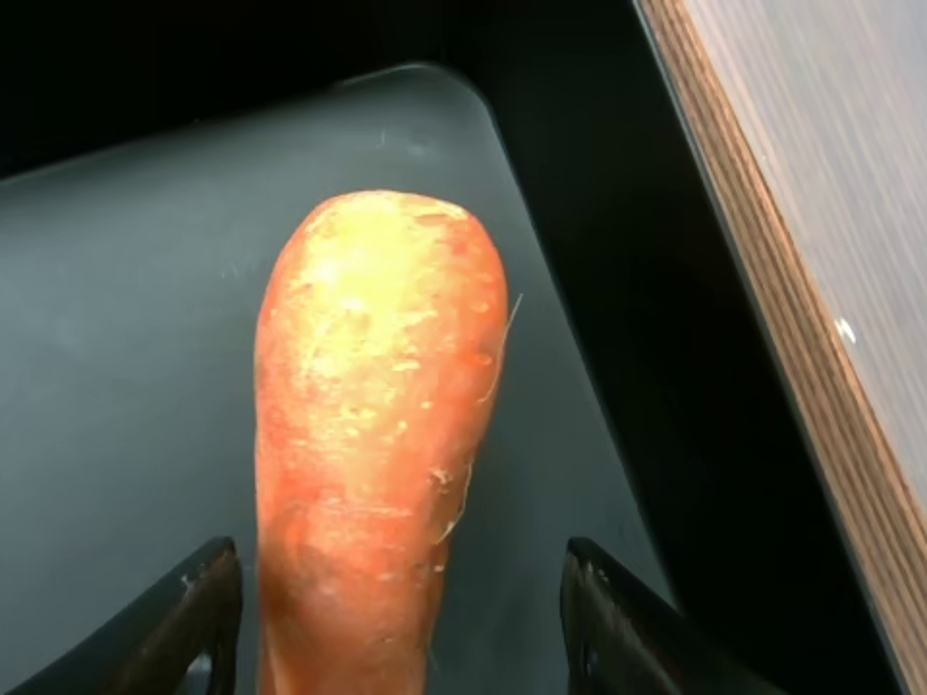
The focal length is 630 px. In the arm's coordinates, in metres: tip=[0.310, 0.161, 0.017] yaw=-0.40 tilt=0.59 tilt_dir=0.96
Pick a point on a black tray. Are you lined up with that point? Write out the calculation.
Black tray: pixel (20, 387)
Spot straight below the gripper: (400, 571)
Offset right in the picture ≈ -0.068 m
Offset up in the picture ≈ 0.029 m
Picture right, in the arm's axes = (cos(yaw), sin(yaw)) = (cos(-0.40), sin(-0.40)) = (0.921, -0.389)
Picture up, in the arm's axes = (-sin(yaw), cos(yaw)) = (0.389, 0.921)
Move = offset right · picture right + offset up · picture up = -0.068 · (0.921, -0.389) + 0.029 · (0.389, 0.921) = (-0.051, 0.053) m
Goal = tip + move = (0.310, 0.161) + (-0.051, 0.053) = (0.259, 0.214) m
Length of the move = √((-0.051)² + 0.053²) = 0.074 m
Lined up (within 0.02 m)? 0.074 ≥ 0.02, so no
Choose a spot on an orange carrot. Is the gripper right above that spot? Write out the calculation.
Orange carrot: pixel (375, 425)
Spot straight below the gripper: (400, 571)
Offset right in the picture ≈ -0.005 m
Offset up in the picture ≈ 0.023 m
Picture right, in the arm's axes = (cos(yaw), sin(yaw)) = (cos(-0.40), sin(-0.40)) = (0.921, -0.389)
Picture up, in the arm's axes = (-sin(yaw), cos(yaw)) = (0.389, 0.921)
Move = offset right · picture right + offset up · picture up = -0.005 · (0.921, -0.389) + 0.023 · (0.389, 0.921) = (0.004, 0.023) m
Goal = tip + move = (0.310, 0.161) + (0.004, 0.023) = (0.314, 0.184) m
Length of the move = √(0.004² + 0.023²) = 0.023 m
Lined up (within 0.02 m)? 0.023 ≥ 0.02, so no
